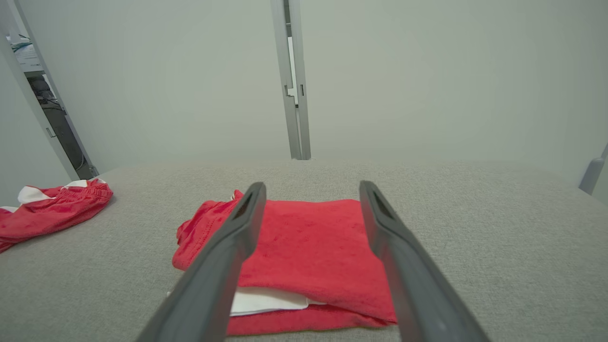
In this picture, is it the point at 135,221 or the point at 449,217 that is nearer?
the point at 449,217

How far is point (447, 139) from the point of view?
0.77 meters

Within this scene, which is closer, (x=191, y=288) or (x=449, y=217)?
(x=191, y=288)

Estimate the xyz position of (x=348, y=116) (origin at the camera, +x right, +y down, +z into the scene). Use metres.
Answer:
(0.153, -0.182, 0.794)

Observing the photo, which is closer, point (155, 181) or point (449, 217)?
point (449, 217)

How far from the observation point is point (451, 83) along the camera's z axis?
694 millimetres

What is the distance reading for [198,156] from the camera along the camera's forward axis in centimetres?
96.8

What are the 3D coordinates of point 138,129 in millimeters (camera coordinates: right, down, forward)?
(-693, -171, 970)

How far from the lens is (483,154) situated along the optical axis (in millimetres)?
769

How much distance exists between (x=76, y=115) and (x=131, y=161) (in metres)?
0.30

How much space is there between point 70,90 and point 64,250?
3.272 ft

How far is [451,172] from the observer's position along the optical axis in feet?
1.43

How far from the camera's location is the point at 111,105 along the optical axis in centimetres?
94.2

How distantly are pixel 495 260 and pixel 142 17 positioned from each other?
3.624 ft

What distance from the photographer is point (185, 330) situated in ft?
0.17

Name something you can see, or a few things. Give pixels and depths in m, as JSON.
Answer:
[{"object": "folded garment", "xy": [304, 256], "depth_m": 0.233}]

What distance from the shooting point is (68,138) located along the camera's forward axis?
1.02 meters

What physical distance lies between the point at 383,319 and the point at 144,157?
1.15m
